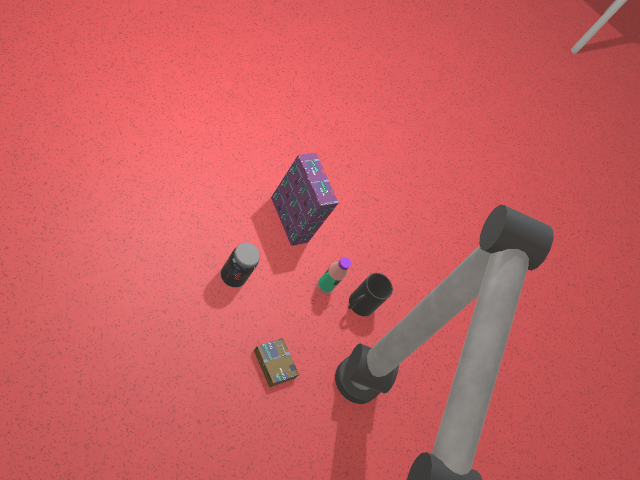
**Question:** What's the depth of the box at (x=304, y=199) in this frame? Roughly is fine.
**Answer:** roughly 7 feet

